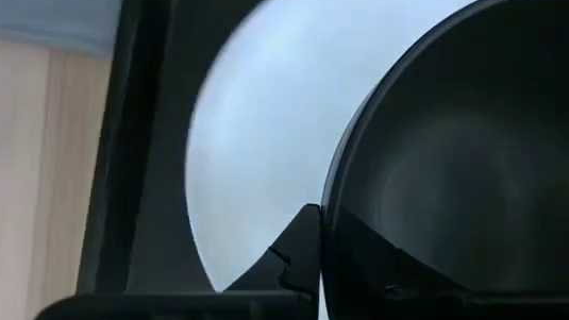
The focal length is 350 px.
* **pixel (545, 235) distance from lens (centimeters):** 14.2
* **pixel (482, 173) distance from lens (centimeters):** 14.3
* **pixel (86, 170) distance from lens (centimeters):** 22.1
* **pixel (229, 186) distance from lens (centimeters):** 20.8
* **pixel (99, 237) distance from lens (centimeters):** 20.6
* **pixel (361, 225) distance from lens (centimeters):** 8.7
